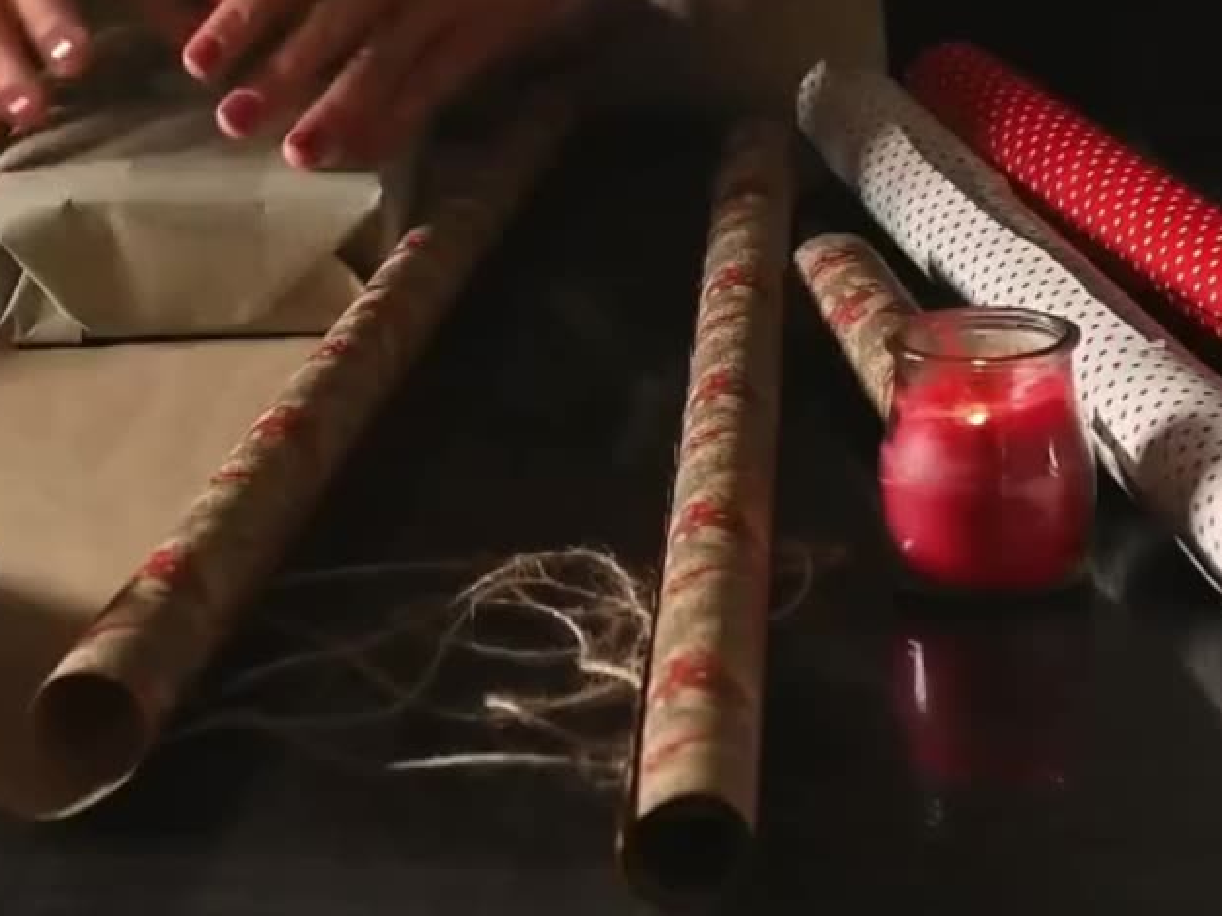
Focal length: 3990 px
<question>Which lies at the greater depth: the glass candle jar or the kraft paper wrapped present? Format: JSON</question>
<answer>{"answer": "kraft paper wrapped present"}</answer>
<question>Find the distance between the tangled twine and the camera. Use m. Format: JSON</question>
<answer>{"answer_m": 1.12}</answer>
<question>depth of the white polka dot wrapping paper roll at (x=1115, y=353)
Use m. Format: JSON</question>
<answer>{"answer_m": 1.20}</answer>
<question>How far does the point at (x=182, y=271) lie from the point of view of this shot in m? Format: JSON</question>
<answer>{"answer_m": 1.36}</answer>
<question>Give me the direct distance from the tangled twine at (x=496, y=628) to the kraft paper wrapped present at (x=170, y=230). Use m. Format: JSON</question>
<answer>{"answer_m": 0.28}</answer>
